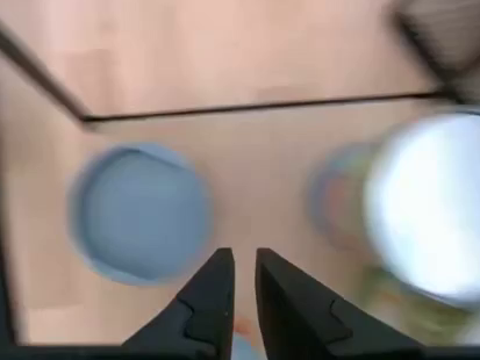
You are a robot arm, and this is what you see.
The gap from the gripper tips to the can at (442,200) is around 7 cm.
